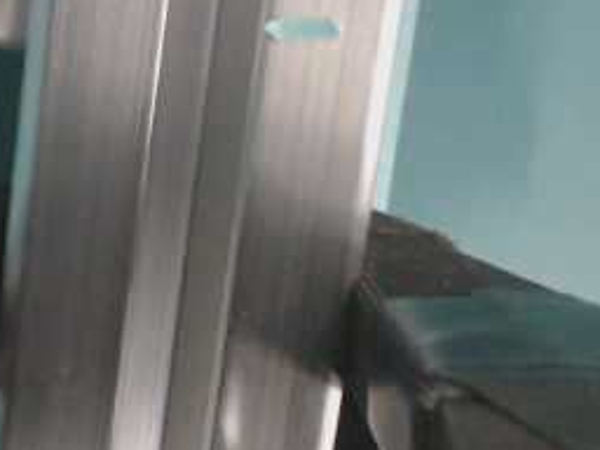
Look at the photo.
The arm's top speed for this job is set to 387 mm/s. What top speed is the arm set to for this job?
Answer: The arm's top speed is set to 387 mm/s.
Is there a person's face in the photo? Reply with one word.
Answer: No
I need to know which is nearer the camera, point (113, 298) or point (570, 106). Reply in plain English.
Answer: Comparing point (113, 298) with point (570, 106), the nearer to the camera is point (113, 298).
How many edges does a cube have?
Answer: A cube has 12 edges.
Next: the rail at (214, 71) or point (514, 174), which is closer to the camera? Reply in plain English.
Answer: Looking at the rail at (214, 71) and point (514, 174), the camera sits closer to the rail at (214, 71).
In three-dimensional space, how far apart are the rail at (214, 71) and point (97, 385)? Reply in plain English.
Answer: The direct distance between the rail at (214, 71) and point (97, 385) works out to 2.7 cm.
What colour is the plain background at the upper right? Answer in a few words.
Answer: Pale blue-green
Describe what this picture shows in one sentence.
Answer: A blurry close-up shows upright, silvery metal strips beside a dark angular object, with a pale blue-green area behind them.
